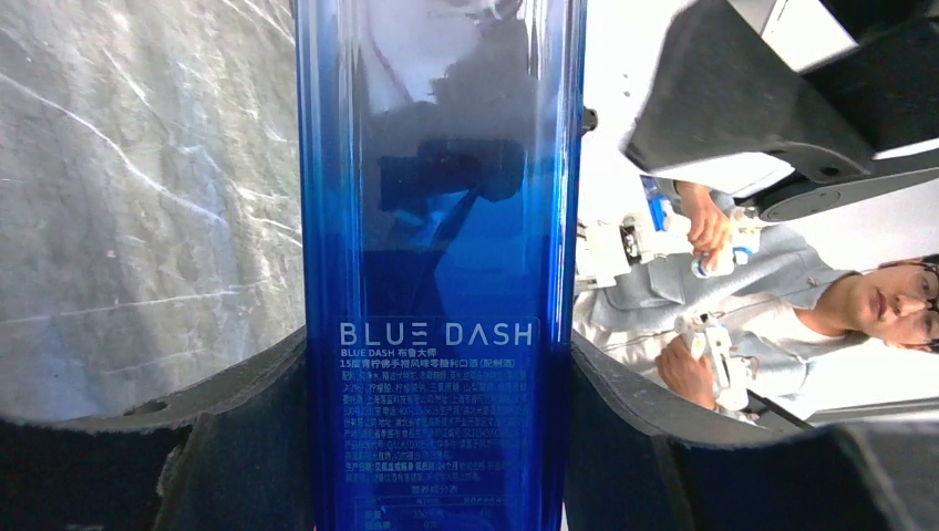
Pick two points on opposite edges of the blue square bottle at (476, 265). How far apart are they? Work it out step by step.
True size ≈ 5.6 cm
Endpoints: (305, 265), (573, 265)
Size in the image = 573 − 305 = 268 px
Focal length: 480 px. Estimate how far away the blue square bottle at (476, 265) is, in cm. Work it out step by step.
Depth = focal length × true size / size in the image = 480 × 5.6 / 268 = 10.0 cm
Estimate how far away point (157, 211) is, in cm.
19.6
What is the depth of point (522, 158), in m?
0.097
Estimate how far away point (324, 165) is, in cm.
9.5
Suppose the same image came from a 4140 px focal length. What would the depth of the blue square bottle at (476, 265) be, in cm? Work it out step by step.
Depth = focal length × true size / size in the image = 4140 × 5.6 / 268 = 86.5 cm
